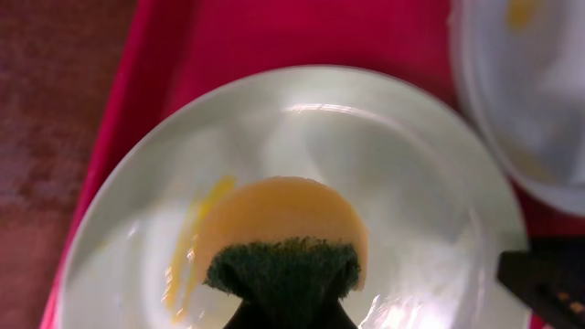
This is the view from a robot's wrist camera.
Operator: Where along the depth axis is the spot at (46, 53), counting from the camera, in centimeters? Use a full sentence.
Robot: Relative to the camera, the spot at (46, 53) sits at a depth of 11.5 centimeters.
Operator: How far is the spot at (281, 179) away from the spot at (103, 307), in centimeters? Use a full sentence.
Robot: As the crow flies, the spot at (281, 179) to the spot at (103, 307) is 8.9 centimeters.
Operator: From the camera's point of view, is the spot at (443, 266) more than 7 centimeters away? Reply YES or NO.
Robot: YES
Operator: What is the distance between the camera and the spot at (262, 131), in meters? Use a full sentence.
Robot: The distance from the camera to the spot at (262, 131) is 0.128 meters.
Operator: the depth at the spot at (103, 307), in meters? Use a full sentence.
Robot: From the lens, the spot at (103, 307) is about 0.119 meters away.
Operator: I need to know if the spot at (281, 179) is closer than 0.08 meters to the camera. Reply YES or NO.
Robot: NO
